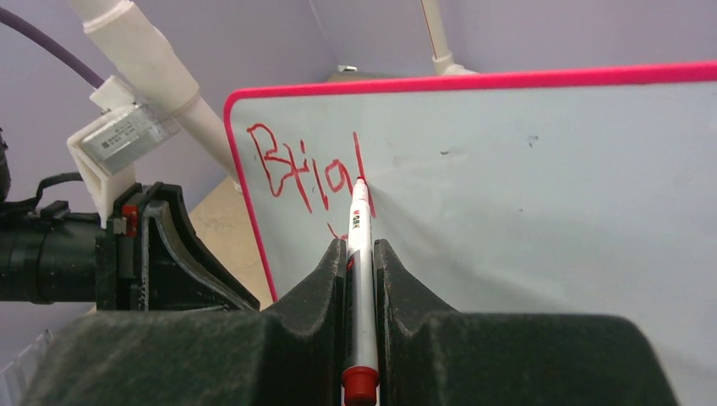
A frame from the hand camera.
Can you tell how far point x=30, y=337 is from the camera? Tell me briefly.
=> Roughly 21.9in.
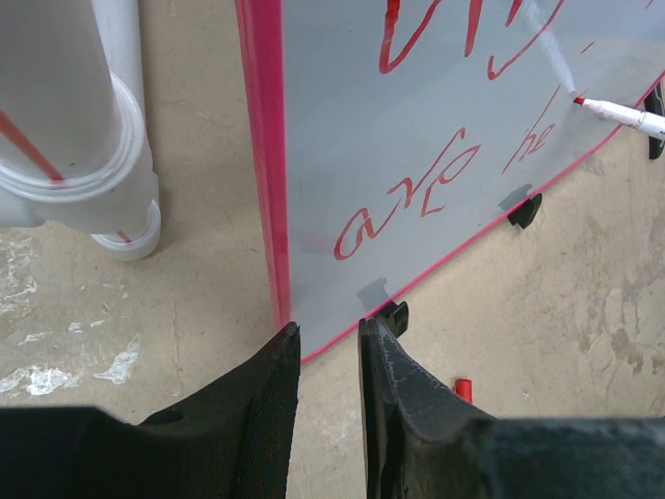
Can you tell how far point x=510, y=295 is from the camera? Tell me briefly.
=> Roughly 14.1in.
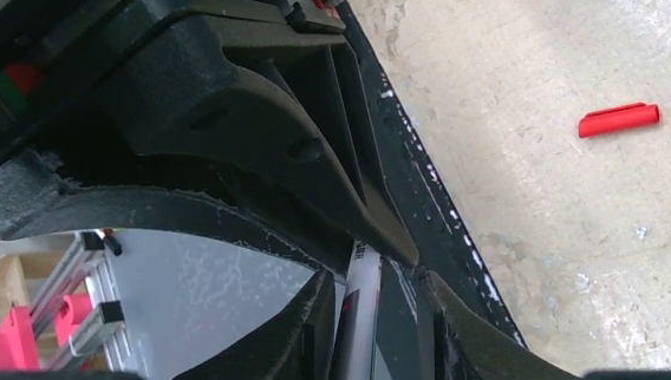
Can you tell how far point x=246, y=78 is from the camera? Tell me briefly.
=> Roughly 3.5in.
